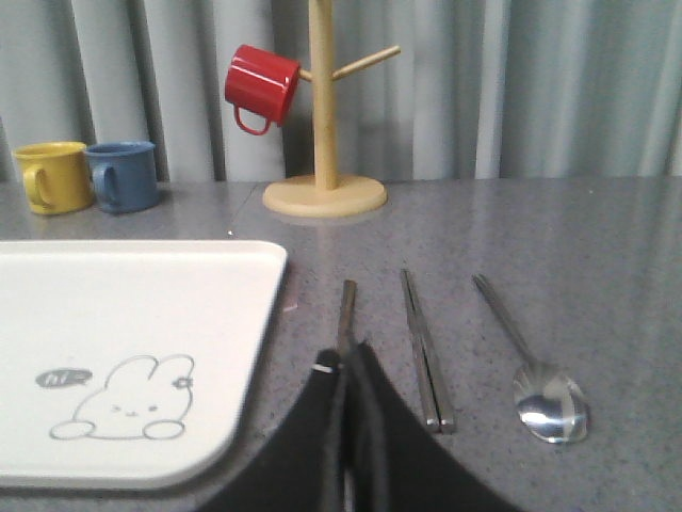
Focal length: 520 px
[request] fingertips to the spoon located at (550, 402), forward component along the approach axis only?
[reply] 13.2 cm
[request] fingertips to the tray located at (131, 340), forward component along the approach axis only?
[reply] 19.8 cm
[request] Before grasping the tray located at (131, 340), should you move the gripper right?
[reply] nope
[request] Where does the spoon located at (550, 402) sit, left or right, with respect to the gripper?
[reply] right
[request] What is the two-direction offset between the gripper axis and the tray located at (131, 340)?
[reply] 13.7 cm left; 10.7 cm down
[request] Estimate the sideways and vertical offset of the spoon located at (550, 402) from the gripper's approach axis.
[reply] 10.7 cm right; 10.4 cm down
